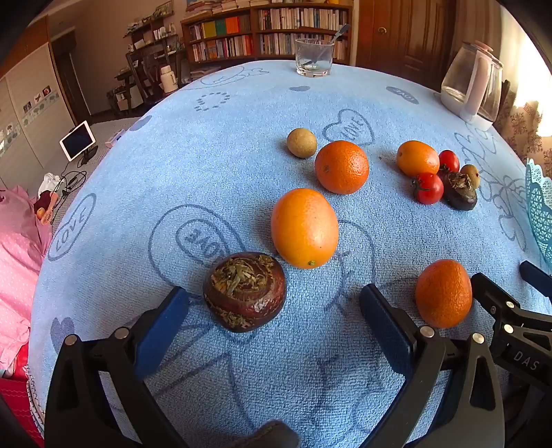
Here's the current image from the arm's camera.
Side to side, the width of the tan round fruit at column 302, row 142 is about 2.6cm.
Of the dark brown oval fruit at column 244, row 289 and the tan round fruit at column 302, row 142, the one sitting further away is the tan round fruit.
The physical width of the oval orange at column 303, row 220 comes out to 3.5cm.
The straight-line distance between the oval orange at column 303, row 220 and the dark brown oval fruit at column 244, row 289 is 4.3cm.
